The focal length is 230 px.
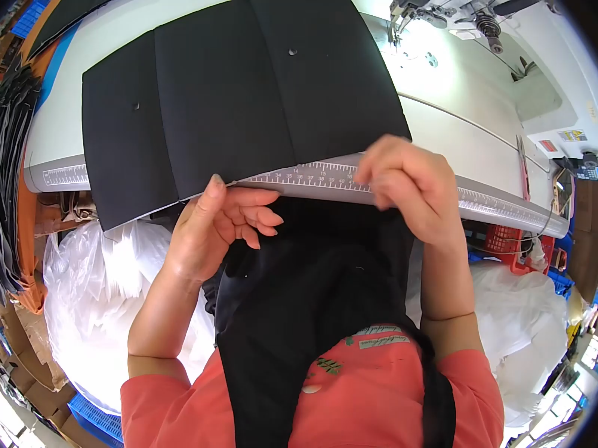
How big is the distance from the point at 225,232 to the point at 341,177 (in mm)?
136

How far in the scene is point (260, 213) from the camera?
222 mm

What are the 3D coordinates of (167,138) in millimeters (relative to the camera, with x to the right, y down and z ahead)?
(-124, -83, 183)

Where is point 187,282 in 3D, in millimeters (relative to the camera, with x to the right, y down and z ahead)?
(-115, 61, 214)

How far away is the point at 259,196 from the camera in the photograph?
0.703 ft

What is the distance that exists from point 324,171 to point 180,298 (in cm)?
20.0

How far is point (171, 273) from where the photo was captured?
197mm

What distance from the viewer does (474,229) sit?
35.24 inches

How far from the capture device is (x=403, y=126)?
0.198 m

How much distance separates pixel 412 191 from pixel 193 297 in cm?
25.4

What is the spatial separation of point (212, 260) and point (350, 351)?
0.178 metres

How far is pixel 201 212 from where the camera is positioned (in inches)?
7.06

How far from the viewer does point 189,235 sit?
0.183 meters

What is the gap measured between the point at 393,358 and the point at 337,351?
61 millimetres

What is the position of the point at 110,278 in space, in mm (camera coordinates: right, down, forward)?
(-479, 137, 427)

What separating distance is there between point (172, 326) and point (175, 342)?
4.4cm

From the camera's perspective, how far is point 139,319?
231 millimetres

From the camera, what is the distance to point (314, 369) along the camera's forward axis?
194mm
